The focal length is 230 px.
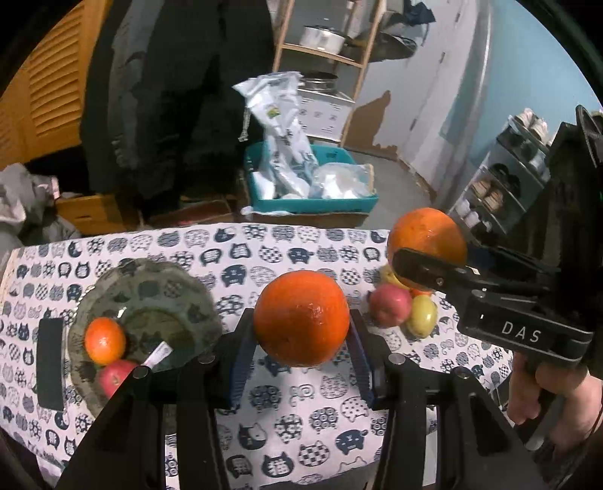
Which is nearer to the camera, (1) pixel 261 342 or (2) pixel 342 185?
(1) pixel 261 342

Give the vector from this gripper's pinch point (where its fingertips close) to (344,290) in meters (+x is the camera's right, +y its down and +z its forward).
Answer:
(0.078, 0.028, 0.263)

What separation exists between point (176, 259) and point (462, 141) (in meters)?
1.688

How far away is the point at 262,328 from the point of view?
0.322ft

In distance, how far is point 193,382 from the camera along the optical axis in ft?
0.206

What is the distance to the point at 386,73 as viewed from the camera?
1.176 metres

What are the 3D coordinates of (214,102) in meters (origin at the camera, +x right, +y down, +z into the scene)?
(-0.209, -0.370, 0.448)

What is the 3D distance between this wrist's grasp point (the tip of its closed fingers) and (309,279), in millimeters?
35

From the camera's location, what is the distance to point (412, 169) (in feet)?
5.598

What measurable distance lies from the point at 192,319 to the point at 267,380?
0.135 m

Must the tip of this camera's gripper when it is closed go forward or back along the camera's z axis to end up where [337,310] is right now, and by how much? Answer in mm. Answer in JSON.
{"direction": "back", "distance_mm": 31}

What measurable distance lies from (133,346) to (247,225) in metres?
0.275

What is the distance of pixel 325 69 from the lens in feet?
2.516

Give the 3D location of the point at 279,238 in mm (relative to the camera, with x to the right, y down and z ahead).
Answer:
(-35, -27, 404)

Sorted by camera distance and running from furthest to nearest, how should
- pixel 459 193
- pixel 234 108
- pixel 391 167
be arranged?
pixel 391 167
pixel 459 193
pixel 234 108

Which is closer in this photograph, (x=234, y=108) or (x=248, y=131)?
(x=234, y=108)

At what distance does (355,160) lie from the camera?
1.587 metres

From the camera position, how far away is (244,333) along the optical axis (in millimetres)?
95

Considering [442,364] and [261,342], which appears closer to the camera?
[261,342]

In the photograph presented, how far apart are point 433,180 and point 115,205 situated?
6.584 feet

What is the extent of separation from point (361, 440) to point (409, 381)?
25.7 cm

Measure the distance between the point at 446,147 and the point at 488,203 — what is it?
2.415 feet

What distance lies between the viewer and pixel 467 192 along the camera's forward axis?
3.352ft

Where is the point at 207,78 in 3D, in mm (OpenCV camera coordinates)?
(-207, -395, 376)

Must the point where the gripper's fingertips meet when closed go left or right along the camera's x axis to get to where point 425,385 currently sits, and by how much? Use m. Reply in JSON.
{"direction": "right", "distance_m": 0.043}

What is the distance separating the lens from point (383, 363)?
7.5cm

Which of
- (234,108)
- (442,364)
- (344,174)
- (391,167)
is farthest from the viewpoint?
(391,167)
